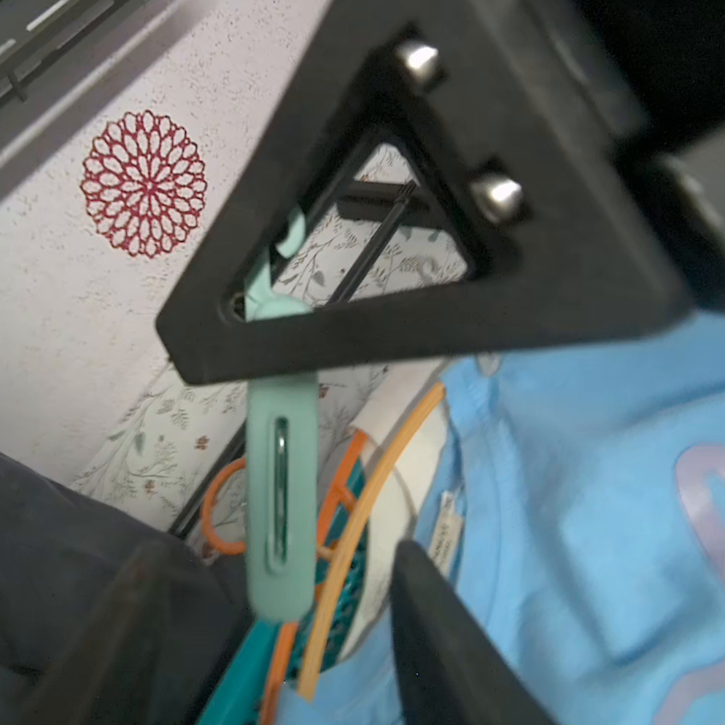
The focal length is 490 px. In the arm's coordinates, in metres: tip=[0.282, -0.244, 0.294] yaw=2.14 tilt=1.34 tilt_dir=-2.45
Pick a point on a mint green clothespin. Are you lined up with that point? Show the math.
Mint green clothespin: at (281, 487)
Where the gripper would land if lowered straight down: (291, 567)
Error right in the image ≈ 0.008 m, after correcting for the viewing angle (in raw pixels, the point is left of the landing spot)
Error up in the image ≈ 0.005 m
Image right, in the arm's axes = (cos(yaw), sin(yaw)) = (cos(2.14), sin(2.14)) = (-0.539, 0.842)
Image up, in the arm's axes = (-sin(yaw), cos(yaw)) = (-0.842, -0.539)
Move = error right * image right + error up * image up = 0.008 * (-0.539, 0.842) + 0.005 * (-0.842, -0.539) = (-0.009, 0.004) m
New position = tip + move = (0.282, -0.244) + (-0.009, 0.004) = (0.273, -0.240) m
Distance to move = sqrt((-0.009)^2 + 0.004^2) = 0.010 m
Lined up (within 0.02 m)? 0.010 < 0.02, so yes
